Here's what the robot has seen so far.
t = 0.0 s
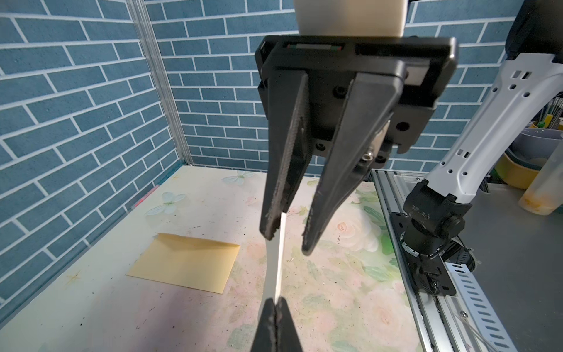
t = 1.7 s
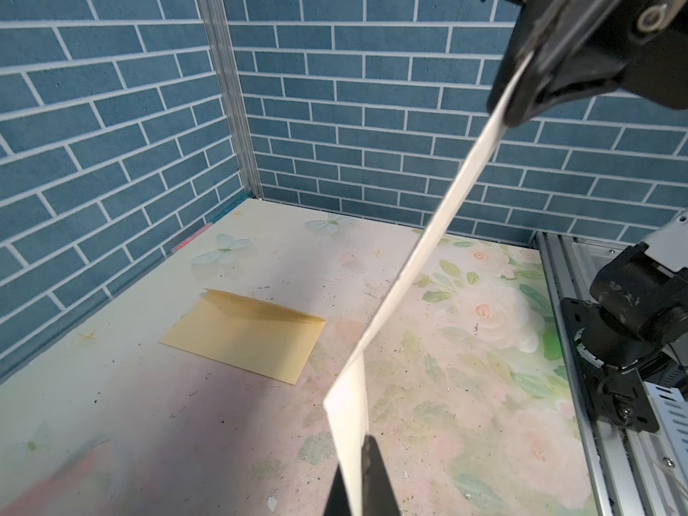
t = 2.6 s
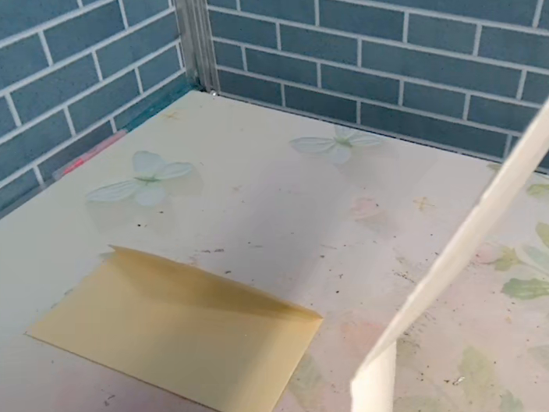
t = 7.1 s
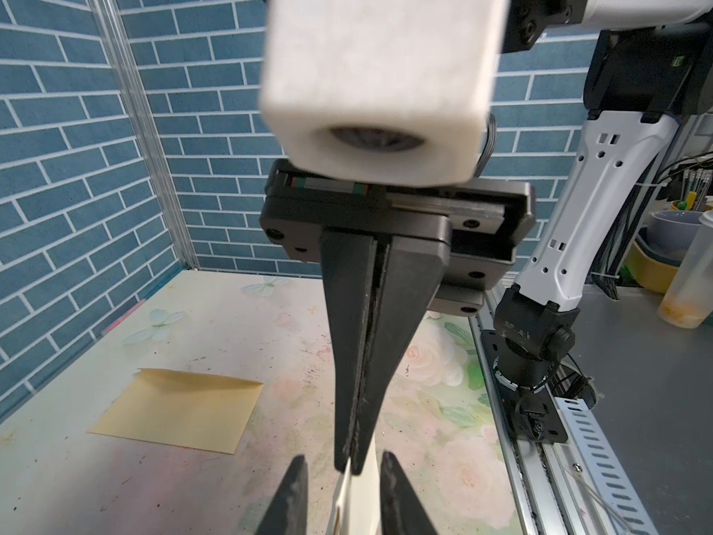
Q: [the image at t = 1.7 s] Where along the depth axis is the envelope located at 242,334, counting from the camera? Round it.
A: About 44 cm from the camera.
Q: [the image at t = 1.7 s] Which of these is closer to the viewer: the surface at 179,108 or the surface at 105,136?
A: The closer one is the surface at 105,136.
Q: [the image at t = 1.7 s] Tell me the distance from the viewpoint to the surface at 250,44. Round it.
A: I'd estimate 66 cm.
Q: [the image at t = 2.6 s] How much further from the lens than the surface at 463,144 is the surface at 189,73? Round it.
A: About 15 cm further away.
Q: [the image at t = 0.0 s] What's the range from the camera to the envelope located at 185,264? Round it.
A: Maybe 44 cm.
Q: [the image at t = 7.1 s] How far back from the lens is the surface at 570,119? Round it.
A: It's roughly 58 cm from the lens.
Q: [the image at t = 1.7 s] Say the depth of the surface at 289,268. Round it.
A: 56 cm from the camera.
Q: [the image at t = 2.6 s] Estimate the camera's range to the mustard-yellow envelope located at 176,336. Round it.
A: I'd say 45 cm.
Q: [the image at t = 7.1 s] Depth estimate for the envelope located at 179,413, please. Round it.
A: Its depth is about 42 cm.
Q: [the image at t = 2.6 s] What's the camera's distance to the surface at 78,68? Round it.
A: Around 69 cm.
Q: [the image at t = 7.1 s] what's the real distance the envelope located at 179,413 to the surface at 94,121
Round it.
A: About 55 cm, straight-line.
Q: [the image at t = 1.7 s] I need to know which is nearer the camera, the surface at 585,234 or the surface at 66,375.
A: The closer one is the surface at 66,375.
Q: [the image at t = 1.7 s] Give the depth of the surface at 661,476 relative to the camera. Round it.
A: 27 cm or so.
